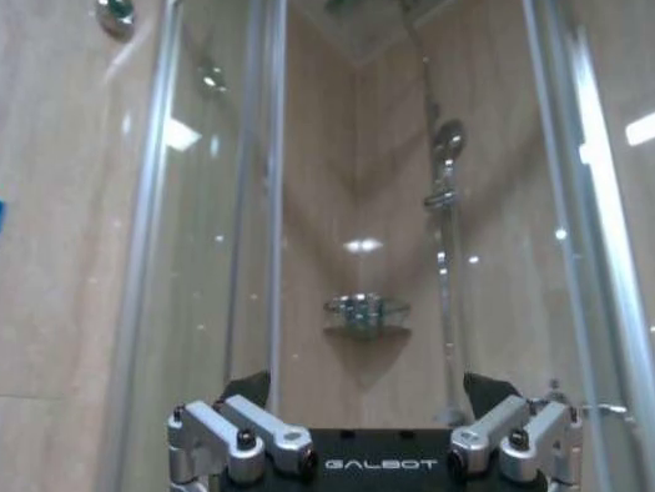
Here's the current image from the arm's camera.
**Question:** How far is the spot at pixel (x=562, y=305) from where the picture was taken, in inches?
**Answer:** 43.7 inches, roughly.

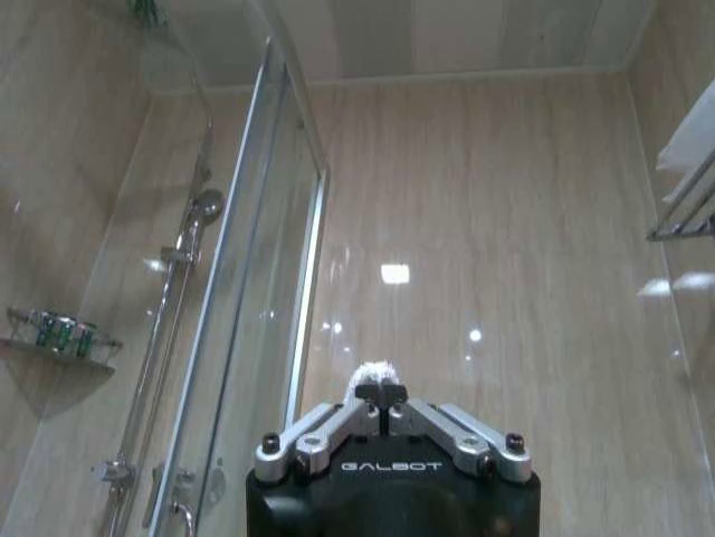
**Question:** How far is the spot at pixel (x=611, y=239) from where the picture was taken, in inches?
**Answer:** 44.8 inches, roughly.

